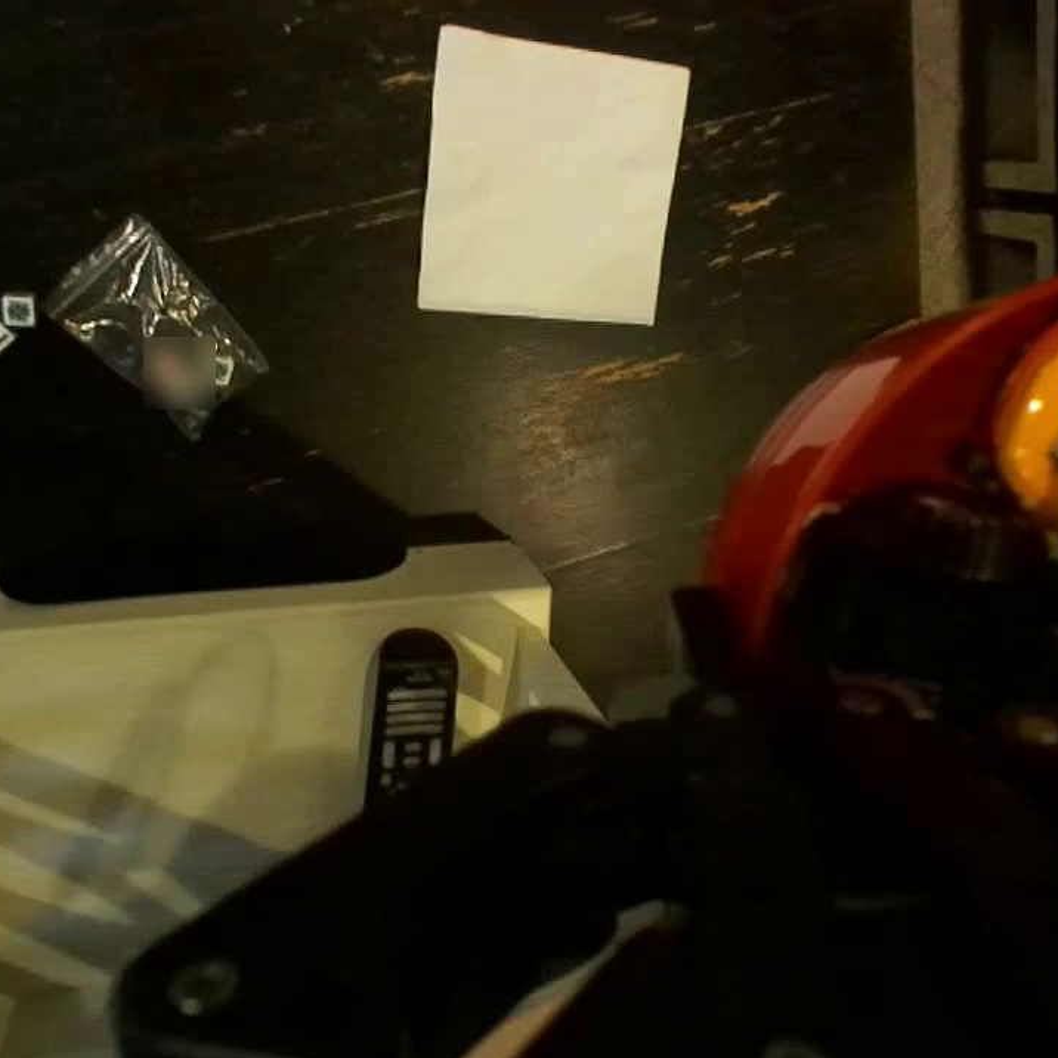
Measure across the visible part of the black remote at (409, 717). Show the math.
Physical size: about 5.3 cm
Endpoints: (371, 715), (454, 720)
Size in the image = sqrt((454 - 371)^2 + (720 - 715)^2) = 83 px
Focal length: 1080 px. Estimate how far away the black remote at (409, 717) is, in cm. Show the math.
Distance from the camera = focal length * physical size / size in the image = 1080 * 5.3 / 83 = 69.0 cm
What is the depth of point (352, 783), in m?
0.736
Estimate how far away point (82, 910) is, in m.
0.714
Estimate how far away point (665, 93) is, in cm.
71.2
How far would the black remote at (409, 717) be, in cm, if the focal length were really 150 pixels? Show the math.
Distance from the camera = focal length * physical size / size in the image = 150 * 5.3 / 83 = 9.6 cm
